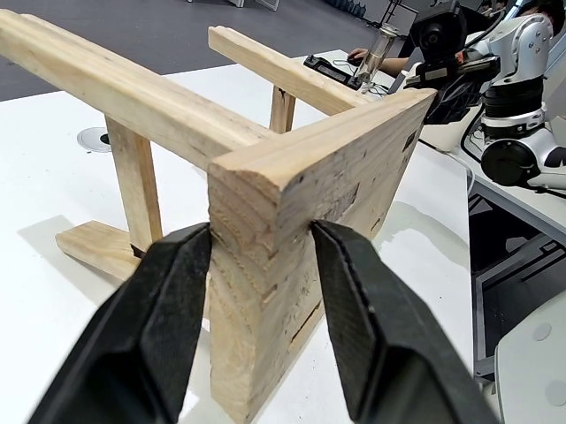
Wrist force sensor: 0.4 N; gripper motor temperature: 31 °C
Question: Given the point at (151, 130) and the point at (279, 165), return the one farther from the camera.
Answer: point at (151, 130)

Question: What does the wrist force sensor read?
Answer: 0.4 N

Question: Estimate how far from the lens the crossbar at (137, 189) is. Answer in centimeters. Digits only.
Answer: 17

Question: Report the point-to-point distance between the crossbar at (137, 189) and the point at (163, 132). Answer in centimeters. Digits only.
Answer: 7

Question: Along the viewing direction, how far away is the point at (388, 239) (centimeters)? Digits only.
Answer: 38

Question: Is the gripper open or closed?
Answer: Partly open, fingers apart

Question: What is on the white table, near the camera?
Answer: A wooden structure with a thick board and several bars is on the white table.

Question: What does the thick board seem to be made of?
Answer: It seems to be made of light-coloured wood.

